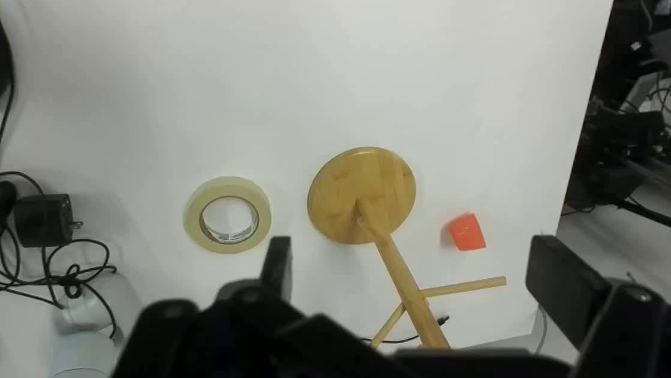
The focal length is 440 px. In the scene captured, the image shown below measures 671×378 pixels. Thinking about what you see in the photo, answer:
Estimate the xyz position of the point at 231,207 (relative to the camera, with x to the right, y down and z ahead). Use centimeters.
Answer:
(-14.9, 2.7, 62.7)

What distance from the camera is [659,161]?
1.02 meters

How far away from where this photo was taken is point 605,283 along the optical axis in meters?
0.13

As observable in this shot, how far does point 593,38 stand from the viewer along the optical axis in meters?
0.61

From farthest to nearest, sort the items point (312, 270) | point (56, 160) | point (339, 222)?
point (312, 270), point (339, 222), point (56, 160)

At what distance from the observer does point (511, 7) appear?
1.844 ft

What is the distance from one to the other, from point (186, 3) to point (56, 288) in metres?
0.43

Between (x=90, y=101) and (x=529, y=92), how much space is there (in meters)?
0.57

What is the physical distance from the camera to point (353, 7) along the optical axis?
1.712ft

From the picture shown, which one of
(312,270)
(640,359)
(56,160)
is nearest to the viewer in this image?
(640,359)

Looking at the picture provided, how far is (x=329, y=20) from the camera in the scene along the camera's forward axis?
0.52 meters

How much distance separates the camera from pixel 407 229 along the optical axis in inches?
28.00

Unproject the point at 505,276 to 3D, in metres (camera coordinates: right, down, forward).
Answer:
(0.310, 0.159, 0.810)

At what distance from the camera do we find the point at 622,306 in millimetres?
110

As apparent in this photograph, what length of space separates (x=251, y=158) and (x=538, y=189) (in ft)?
1.52

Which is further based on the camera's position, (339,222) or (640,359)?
(339,222)

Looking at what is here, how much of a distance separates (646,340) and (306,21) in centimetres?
49.3

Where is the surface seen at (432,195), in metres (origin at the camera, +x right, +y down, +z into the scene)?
(0.150, 0.011, 0.688)

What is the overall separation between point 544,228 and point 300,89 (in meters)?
0.50

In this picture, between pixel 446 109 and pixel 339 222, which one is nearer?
pixel 446 109

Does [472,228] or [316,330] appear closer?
[316,330]

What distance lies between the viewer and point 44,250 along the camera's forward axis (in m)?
0.56

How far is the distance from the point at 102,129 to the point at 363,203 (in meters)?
0.35
